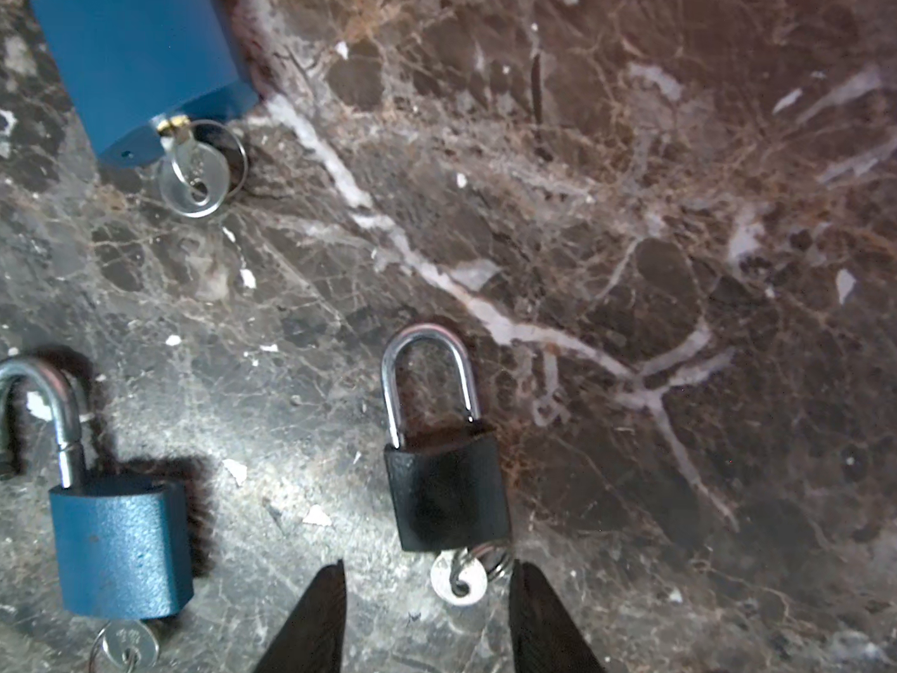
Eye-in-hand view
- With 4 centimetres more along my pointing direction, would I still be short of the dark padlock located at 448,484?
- No
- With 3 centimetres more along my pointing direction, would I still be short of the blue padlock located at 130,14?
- Yes
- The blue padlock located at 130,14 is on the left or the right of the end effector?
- Left
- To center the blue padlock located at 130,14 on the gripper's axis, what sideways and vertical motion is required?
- Left by 6.9 centimetres; up by 10.8 centimetres
